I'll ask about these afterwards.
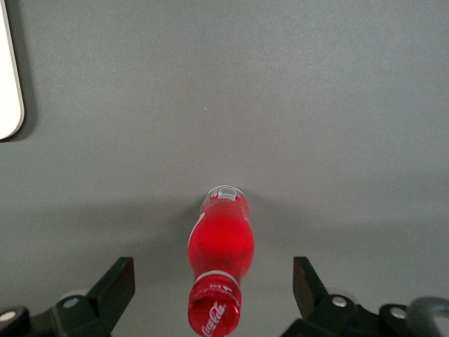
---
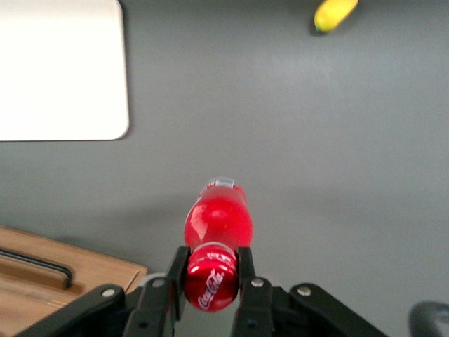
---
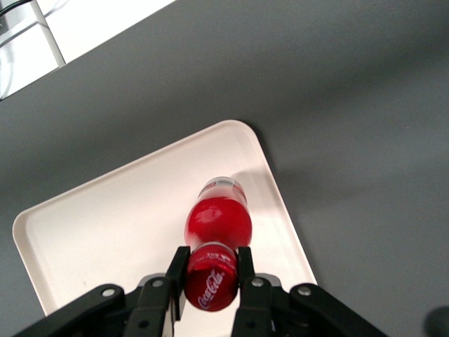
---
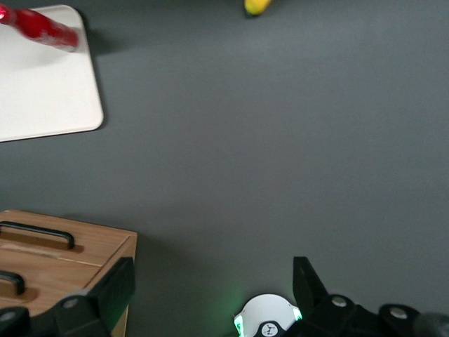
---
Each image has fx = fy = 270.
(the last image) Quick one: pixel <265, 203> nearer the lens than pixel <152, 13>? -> No.
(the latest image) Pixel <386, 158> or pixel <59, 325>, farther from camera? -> Pixel <386, 158>.
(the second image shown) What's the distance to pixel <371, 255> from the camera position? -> Roughly 23.3 inches.
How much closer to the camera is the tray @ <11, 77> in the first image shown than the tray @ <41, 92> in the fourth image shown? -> 12.8 inches.
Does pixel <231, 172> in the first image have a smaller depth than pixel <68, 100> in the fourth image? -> Yes.
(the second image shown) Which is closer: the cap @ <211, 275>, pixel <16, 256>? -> The cap @ <211, 275>.
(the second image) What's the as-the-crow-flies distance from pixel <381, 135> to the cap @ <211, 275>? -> Roughly 21.6 inches.
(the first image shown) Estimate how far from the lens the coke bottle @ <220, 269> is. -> Roughly 6.1 inches.
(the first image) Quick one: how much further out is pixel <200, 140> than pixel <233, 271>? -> Roughly 5.7 inches.
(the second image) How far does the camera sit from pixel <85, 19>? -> Roughly 19.4 inches.
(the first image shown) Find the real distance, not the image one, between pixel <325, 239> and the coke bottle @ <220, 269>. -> Roughly 8.4 inches.
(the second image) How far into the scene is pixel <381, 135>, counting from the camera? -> Roughly 21.7 inches.
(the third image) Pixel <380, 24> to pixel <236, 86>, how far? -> Roughly 7.1 inches.
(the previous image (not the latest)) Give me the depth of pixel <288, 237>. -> Roughly 13.4 inches.
